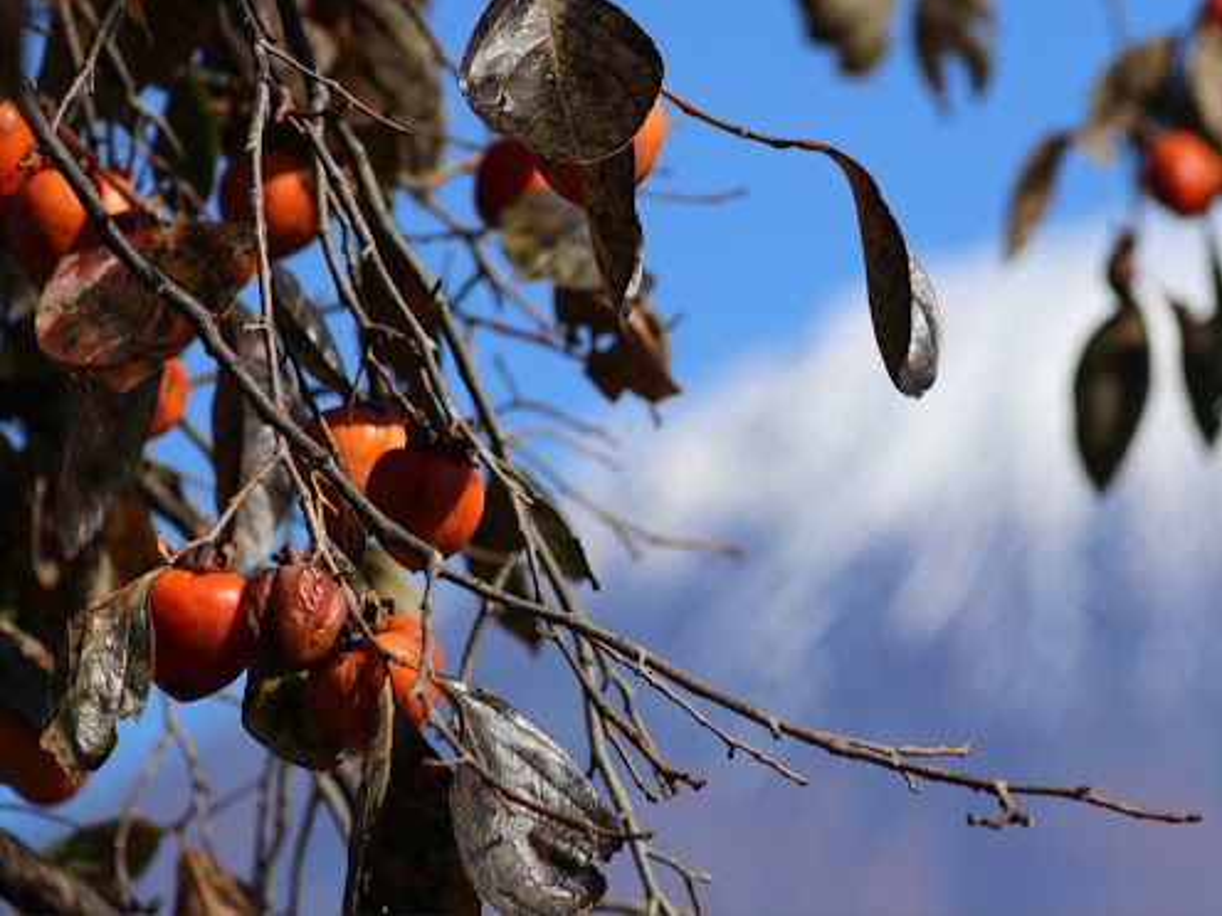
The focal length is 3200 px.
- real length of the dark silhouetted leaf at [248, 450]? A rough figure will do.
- 0.1 m
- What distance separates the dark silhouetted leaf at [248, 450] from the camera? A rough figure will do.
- 1.3 m
